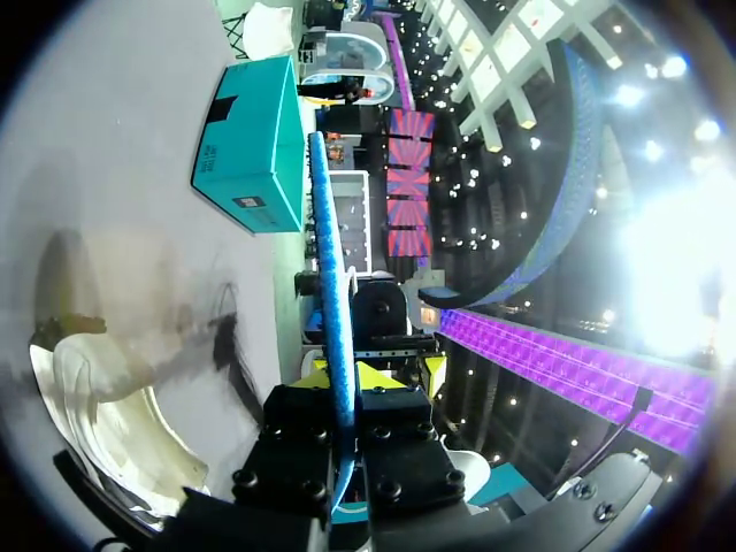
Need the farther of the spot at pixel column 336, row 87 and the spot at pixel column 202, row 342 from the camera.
spot at pixel column 336, row 87
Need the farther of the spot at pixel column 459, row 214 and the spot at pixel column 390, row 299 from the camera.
spot at pixel column 459, row 214
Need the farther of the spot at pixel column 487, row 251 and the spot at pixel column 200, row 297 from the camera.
spot at pixel column 487, row 251
